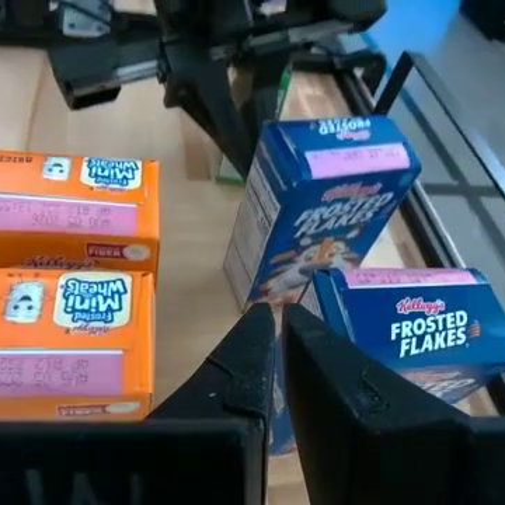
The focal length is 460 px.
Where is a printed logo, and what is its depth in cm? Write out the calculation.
Position in the image: (115, 174)
Opposite edges: (81, 172), (140, 175)
Apparent size = sqrt((140 - 81)^2 + (175 - 172)^2) = 59 px
True size: about 2.1 cm
Depth = focal length * true size / apparent size = 460 * 2.1 / 59 = 16.4 cm
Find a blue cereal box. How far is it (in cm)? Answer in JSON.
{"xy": [334, 173], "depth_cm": 20.3}
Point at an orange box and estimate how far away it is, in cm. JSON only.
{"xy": [25, 345], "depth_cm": 12.8}
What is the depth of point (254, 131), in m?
0.26
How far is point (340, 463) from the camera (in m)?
0.06
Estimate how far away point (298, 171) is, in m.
0.20
